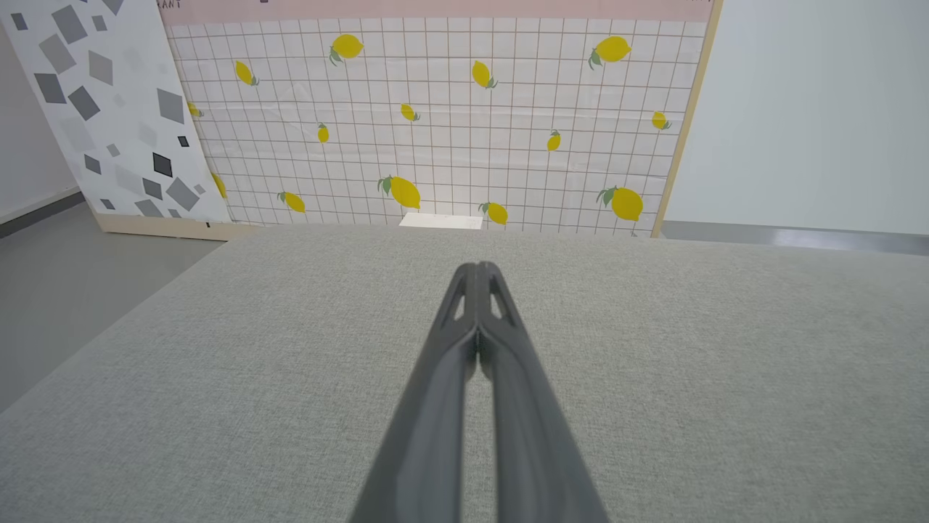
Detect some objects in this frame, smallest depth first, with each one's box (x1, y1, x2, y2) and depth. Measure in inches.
- lemon print backdrop: [163, 0, 712, 236], 35.5 in
- gray diamond patterned sheet: [0, 0, 232, 222], 36.5 in

